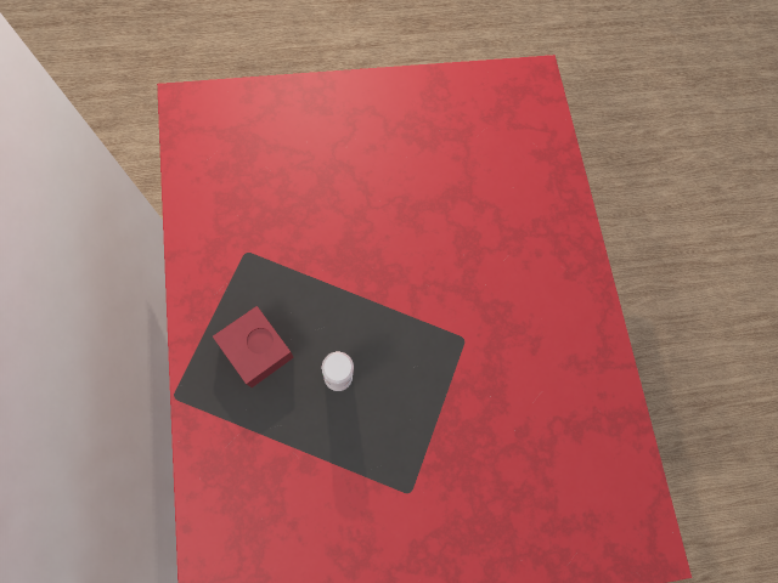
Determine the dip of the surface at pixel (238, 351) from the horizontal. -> About 0 degrees
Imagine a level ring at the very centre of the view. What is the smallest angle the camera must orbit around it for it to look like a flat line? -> About 73 degrees
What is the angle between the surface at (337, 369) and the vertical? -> About 90 degrees
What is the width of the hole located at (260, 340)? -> About 5 cm
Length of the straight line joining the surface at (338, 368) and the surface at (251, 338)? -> About 19 cm
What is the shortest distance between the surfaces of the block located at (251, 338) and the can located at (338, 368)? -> About 7 cm
